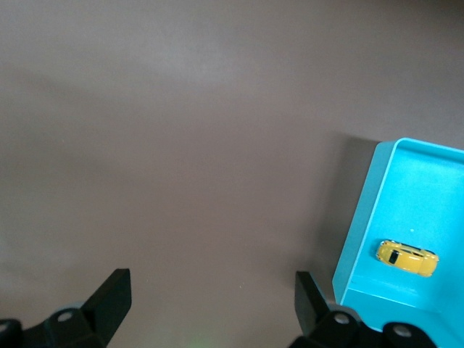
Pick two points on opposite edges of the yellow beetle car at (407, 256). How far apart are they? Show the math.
True span ≈ 4.8 cm
Edges: (403, 270), (411, 245)
Span in pixels = √((411 - 403)² + (270 - 245)²) = 26 px
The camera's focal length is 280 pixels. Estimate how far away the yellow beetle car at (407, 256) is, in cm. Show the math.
Depth = focal length · true span / span in pixels = 280 · 4.8 / 26 = 51.7 cm
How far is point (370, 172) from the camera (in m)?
0.51
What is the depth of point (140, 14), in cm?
55.0
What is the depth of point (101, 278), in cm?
65.1
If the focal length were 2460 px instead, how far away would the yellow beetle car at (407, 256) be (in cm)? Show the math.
Depth = focal length · true span / span in pixels = 2460 · 4.8 / 26 = 454.2 cm
